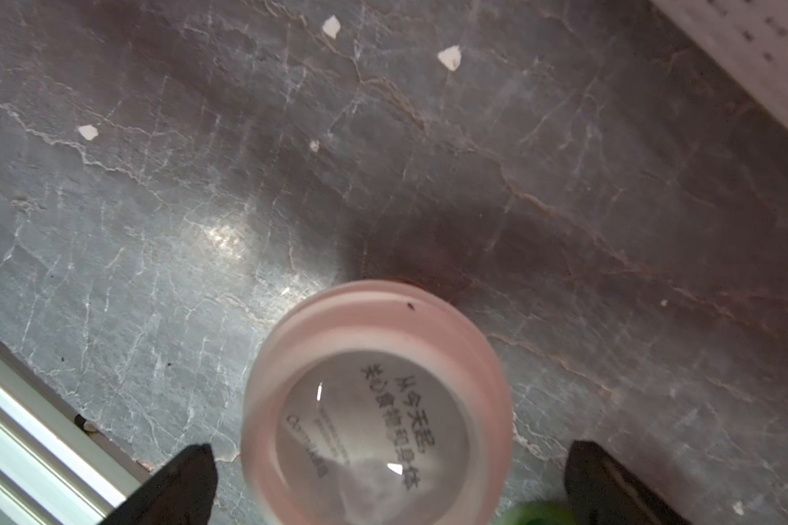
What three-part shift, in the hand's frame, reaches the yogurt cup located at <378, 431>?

Left by 0.003 metres / up by 0.001 metres / forward by 0.009 metres

